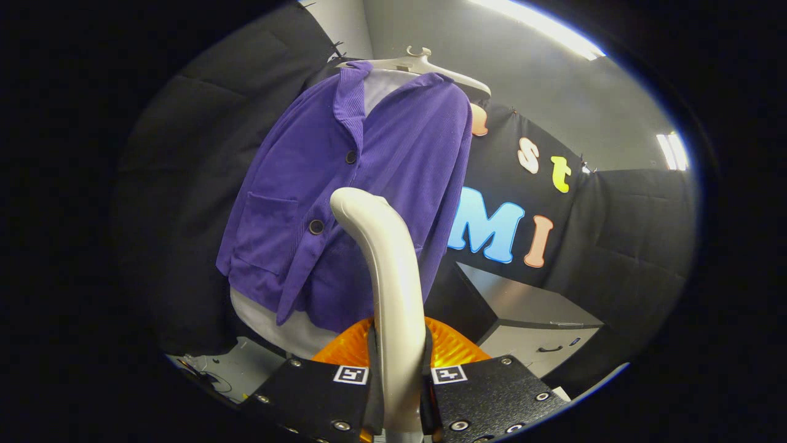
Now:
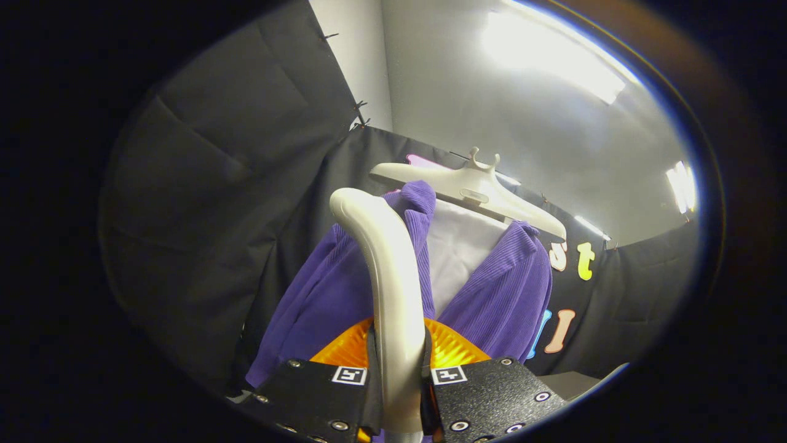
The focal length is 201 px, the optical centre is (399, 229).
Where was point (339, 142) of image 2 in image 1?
[317, 70]
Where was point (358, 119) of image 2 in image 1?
[335, 54]
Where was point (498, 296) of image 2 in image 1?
[413, 105]
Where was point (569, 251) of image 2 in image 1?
[541, 158]
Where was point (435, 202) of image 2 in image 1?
[373, 68]
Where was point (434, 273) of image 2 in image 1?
[368, 100]
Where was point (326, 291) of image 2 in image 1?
[295, 120]
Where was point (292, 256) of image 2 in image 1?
hidden
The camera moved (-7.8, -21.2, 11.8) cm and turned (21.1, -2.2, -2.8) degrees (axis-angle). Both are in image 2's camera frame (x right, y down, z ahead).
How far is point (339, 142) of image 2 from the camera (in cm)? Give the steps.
In image 1: (317, 70)
Lens distortion: too large to triangulate
Depth ≈ 91.4 cm
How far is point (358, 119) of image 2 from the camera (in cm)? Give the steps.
In image 1: (335, 54)
Lens distortion: too large to triangulate
Depth ≈ 108.9 cm
